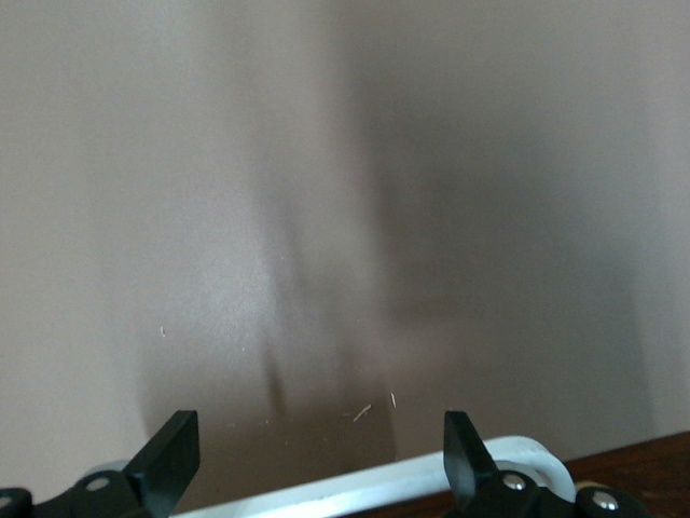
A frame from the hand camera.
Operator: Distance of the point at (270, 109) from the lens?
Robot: The depth is 280 mm.
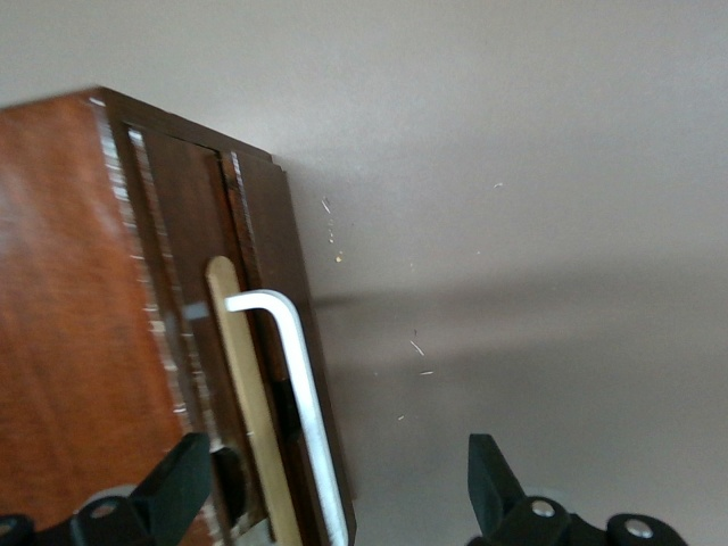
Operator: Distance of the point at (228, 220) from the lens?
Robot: The depth is 235 mm.
